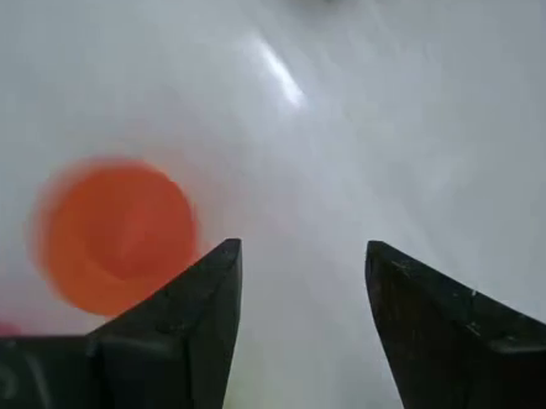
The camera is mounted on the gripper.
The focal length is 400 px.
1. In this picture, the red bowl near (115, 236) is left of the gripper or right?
left
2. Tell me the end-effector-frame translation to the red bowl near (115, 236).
left 14.3 centimeters, down 10.6 centimeters, forward 21.6 centimeters
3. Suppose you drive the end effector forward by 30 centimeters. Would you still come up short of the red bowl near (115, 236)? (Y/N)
N
